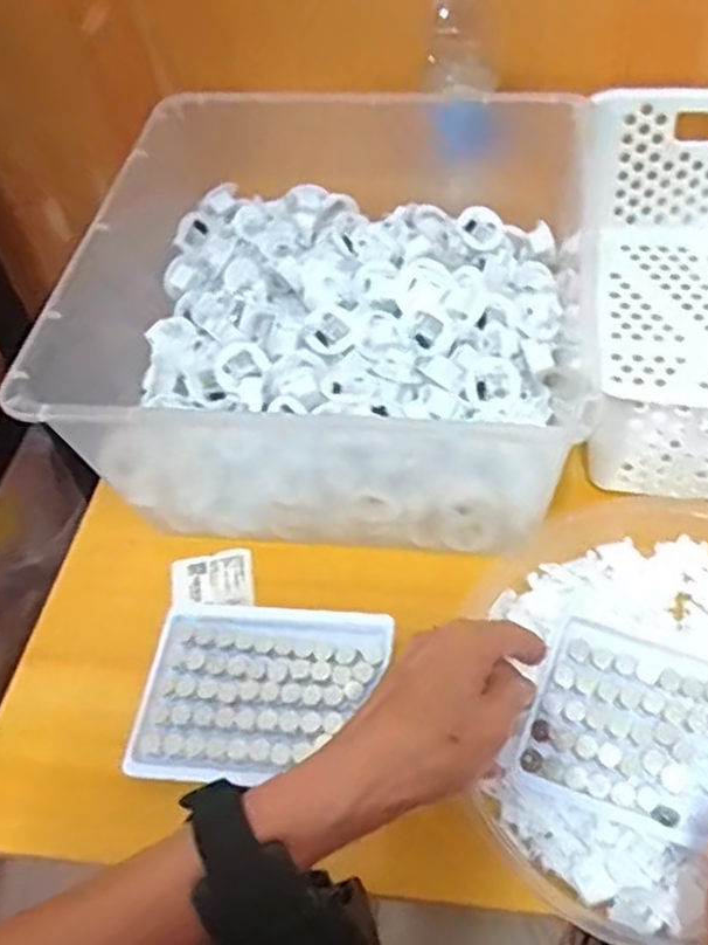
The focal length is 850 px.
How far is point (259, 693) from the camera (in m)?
0.46
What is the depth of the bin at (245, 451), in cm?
57.6
